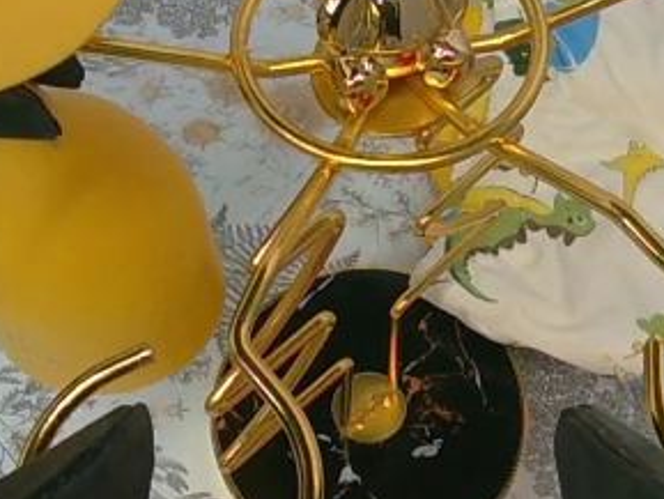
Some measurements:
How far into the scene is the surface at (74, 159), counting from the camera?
245 mm
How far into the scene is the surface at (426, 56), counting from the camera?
184 mm
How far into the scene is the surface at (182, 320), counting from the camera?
296 mm
